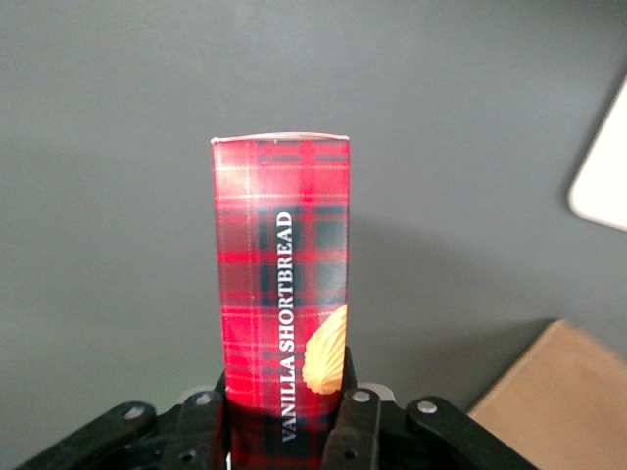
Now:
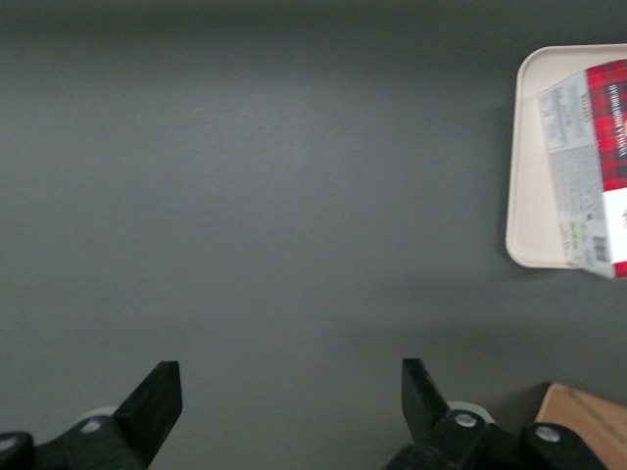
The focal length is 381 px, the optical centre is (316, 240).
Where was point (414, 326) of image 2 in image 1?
[459, 246]
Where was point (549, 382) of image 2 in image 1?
[553, 318]
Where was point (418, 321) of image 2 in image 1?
[464, 243]
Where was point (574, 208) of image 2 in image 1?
out of view
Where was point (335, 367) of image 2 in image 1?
[374, 267]
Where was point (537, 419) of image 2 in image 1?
[531, 347]
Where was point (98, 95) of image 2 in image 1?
out of view
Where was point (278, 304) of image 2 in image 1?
hidden
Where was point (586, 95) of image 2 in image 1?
out of view
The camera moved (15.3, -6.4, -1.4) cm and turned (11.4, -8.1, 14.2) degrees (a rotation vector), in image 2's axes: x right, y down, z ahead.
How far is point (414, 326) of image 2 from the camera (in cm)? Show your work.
In image 1: (459, 246)
Lens distortion: small
Corrected for the turn = (459, 246) rotated by (-11.4, 8.1, -14.2) degrees = (533, 280)
Disparity in x = 533 - 414 = 119 px
Pixels from centre = 533 - 316 = 217 px
Depth = (focal length * move right - pixels from centre * move ahead) / disparity = (381 * 15.3 - 217 * (-1.4)) / 119 = (5829.3 - (-303.8)) / 119 = 6133.1 / 119 = 51.5 cm
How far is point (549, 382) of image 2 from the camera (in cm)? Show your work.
In image 1: (553, 318)
Lens distortion: small
Corrected for the turn = (553, 318) rotated by (-11.4, 8.1, -14.2) degrees = (675, 335)
Disparity in x = 675 - 549 = 126 px
Pixels from centre = 675 - 316 = 359 px
Depth = (focal length * move right - pixels from centre * move ahead) / disparity = (381 * 15.3 - 359 * (-1.4)) / 126 = (5829.3 - (-502.6)) / 126 = 6331.9 / 126 = 50.3 cm
